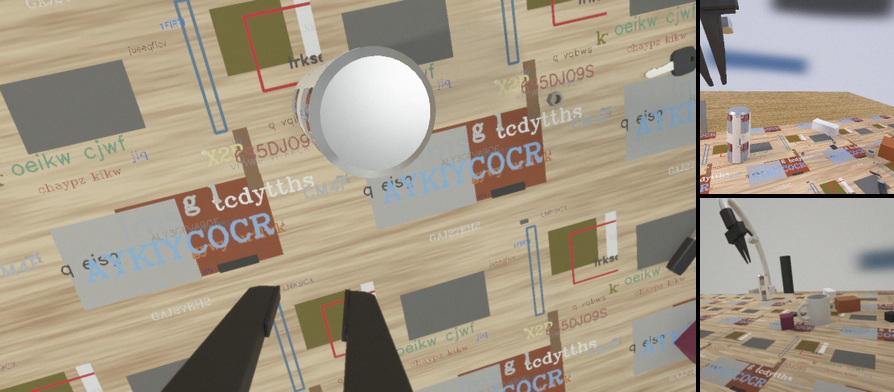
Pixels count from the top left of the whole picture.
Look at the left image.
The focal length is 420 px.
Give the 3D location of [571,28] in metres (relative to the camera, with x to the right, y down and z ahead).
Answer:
(0.166, -0.125, 0.314)

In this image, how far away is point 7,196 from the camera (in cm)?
27.3

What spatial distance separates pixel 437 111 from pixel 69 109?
9.67 inches

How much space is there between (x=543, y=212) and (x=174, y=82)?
0.30 meters

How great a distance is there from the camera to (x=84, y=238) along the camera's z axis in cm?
28.8

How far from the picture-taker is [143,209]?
290mm

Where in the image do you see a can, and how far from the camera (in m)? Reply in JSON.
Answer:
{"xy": [366, 110], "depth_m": 0.167}

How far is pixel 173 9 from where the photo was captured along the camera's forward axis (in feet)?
0.87

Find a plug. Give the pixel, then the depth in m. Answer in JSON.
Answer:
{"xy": [682, 255], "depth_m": 0.375}

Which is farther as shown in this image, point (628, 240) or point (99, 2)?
point (628, 240)

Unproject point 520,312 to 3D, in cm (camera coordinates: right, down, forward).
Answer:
(15.0, 10.2, 36.7)

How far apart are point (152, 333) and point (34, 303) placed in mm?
80

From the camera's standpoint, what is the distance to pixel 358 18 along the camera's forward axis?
0.28 metres

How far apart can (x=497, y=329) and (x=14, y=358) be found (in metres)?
0.37

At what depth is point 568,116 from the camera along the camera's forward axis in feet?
1.08

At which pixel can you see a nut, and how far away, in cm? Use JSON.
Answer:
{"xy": [557, 101], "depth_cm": 32.4}

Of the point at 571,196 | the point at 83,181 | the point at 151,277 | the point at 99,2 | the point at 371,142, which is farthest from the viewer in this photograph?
the point at 571,196

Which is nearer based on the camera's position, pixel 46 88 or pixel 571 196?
pixel 46 88

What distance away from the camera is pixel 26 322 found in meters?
0.29

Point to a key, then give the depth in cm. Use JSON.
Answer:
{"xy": [677, 62], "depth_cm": 33.3}

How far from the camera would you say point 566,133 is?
334 millimetres
